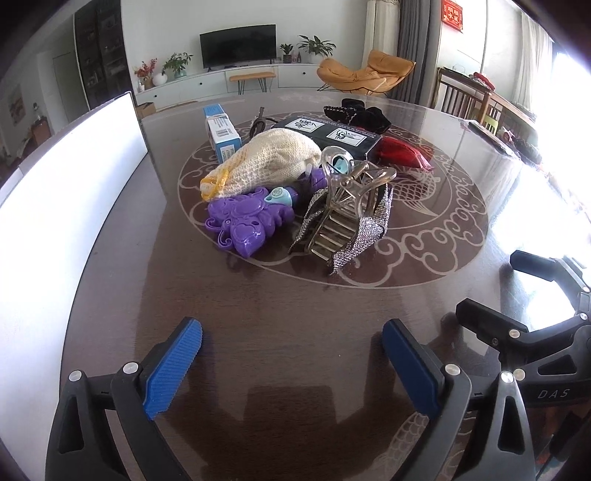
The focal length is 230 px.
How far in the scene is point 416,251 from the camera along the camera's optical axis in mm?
150

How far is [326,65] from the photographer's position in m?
1.538

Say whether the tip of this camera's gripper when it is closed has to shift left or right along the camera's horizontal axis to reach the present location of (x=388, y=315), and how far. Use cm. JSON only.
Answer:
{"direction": "right", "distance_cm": 5.8}

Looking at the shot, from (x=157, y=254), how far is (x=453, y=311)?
0.214 meters

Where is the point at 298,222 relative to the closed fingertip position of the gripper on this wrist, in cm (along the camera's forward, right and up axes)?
(3.6, 0.6, 6.0)

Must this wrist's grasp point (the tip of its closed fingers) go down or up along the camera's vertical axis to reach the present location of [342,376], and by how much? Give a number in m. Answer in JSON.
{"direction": "down", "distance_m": 0.026}

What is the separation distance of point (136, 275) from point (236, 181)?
0.101 meters

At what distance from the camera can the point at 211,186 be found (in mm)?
154

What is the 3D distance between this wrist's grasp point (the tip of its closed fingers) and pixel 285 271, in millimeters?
28

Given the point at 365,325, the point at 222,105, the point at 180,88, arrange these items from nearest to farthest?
the point at 365,325 < the point at 222,105 < the point at 180,88

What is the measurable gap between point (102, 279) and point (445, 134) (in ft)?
1.853

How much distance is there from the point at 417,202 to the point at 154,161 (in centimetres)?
31.4

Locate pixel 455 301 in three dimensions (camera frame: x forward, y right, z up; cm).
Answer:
(12.4, 11.3, -3.1)

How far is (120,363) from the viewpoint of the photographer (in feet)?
0.326

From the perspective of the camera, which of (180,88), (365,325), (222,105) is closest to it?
(365,325)

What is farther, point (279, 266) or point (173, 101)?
point (173, 101)

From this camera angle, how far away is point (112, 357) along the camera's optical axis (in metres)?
0.101

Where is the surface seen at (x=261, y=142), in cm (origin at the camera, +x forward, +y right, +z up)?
(16.3, -2.2, 9.0)

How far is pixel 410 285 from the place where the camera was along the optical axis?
133 millimetres

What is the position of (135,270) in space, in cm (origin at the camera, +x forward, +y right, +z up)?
(14.1, -11.4, -1.0)

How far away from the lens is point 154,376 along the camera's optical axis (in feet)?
0.209

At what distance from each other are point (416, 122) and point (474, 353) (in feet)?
1.454

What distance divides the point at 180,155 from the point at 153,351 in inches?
9.86

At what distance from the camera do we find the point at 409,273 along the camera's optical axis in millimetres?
139

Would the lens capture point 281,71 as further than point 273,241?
Yes

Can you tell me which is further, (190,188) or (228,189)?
(190,188)

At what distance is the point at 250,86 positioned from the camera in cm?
205.3
